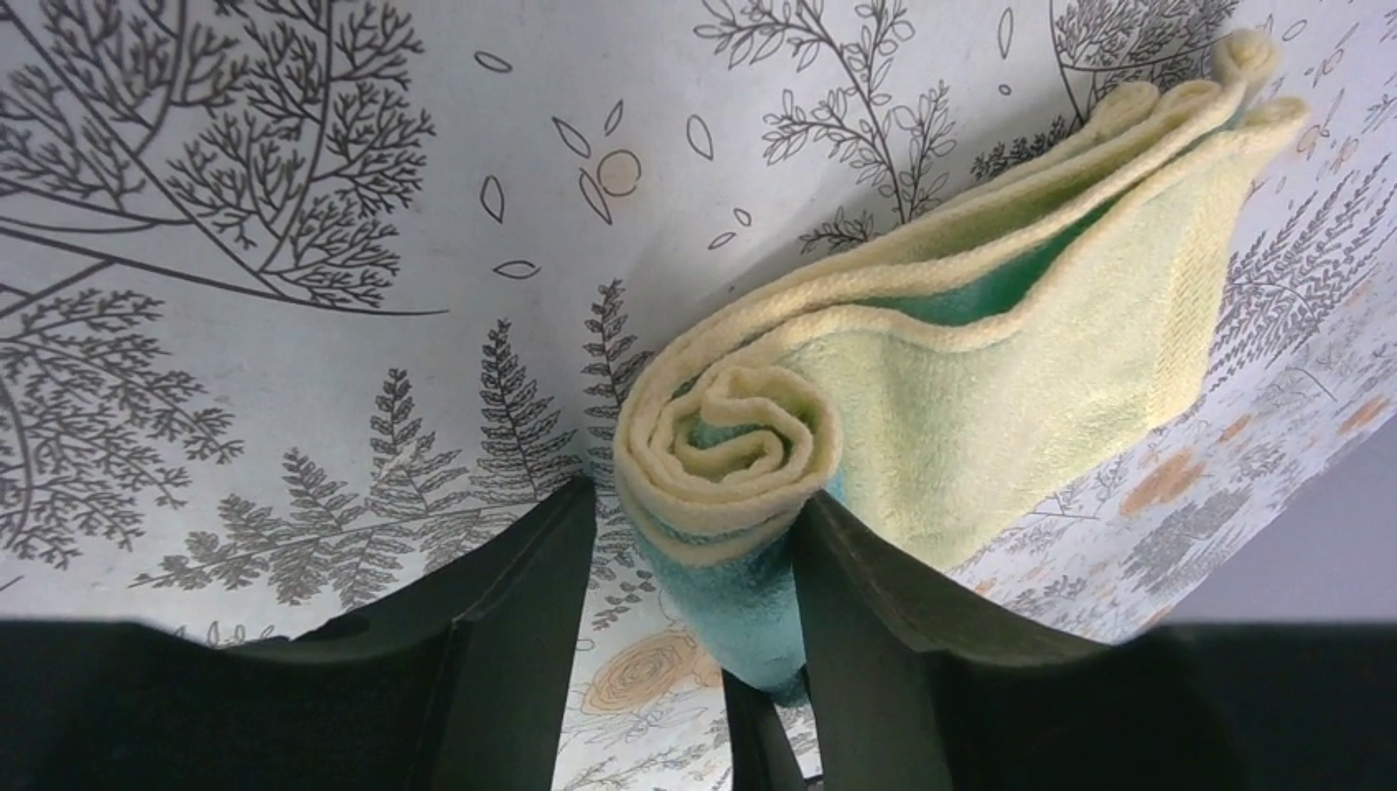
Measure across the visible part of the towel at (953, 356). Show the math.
Physical span: about 17.8 cm
Edges: (657, 579), (1296, 99)
Span in the image = sqrt((1296 - 657)^2 + (579 - 99)^2) = 799 px
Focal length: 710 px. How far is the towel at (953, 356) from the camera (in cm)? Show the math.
Depth = focal length * physical span / span in the image = 710 * 17.8 / 799 = 15.8 cm
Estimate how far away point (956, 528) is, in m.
0.20
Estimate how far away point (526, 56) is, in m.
0.09
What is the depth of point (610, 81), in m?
0.10
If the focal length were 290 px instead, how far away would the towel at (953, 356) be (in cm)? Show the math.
Depth = focal length * physical span / span in the image = 290 * 17.8 / 799 = 6.5 cm
